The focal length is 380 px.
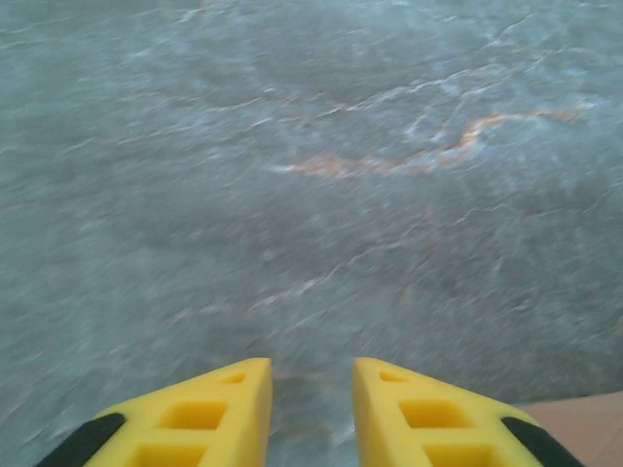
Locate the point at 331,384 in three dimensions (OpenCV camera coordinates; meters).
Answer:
(0.009, 0.054, 0.137)

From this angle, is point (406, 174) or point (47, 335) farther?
point (406, 174)

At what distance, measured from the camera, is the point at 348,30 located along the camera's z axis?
7.41 inches

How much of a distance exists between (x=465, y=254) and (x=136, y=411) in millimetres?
140

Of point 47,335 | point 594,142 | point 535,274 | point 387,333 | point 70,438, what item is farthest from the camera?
point 594,142

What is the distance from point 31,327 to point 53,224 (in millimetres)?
36

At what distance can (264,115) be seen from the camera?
0.164m

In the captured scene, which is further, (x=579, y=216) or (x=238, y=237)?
(x=579, y=216)

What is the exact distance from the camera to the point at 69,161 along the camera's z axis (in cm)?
14.2

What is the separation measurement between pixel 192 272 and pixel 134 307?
22 mm

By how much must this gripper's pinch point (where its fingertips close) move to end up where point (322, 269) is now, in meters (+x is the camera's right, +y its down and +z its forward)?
(0.005, -0.021, 0.056)

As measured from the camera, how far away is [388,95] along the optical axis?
0.594ft

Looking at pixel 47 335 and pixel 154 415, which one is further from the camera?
pixel 47 335

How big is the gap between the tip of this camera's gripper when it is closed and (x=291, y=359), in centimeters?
4.5

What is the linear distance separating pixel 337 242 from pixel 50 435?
0.114 metres

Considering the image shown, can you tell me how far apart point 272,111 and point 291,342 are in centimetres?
9.7

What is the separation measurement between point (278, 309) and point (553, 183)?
0.485ft

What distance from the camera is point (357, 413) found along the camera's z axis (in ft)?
0.303

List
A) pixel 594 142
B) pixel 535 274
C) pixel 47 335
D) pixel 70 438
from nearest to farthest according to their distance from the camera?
1. pixel 70 438
2. pixel 47 335
3. pixel 535 274
4. pixel 594 142

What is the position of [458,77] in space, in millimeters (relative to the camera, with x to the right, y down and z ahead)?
(77, -80, 194)

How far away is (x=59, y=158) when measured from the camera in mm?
142

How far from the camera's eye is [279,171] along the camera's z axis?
158 mm

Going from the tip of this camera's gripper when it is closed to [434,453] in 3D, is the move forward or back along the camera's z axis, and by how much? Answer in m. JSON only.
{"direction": "back", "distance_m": 0.035}

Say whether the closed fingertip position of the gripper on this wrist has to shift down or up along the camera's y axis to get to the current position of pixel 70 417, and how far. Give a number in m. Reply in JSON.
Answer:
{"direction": "down", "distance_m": 0.023}

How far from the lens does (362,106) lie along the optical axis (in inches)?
6.94

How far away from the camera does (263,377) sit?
0.083 meters

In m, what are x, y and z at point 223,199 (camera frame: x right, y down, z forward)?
(-0.033, -0.013, 0.150)
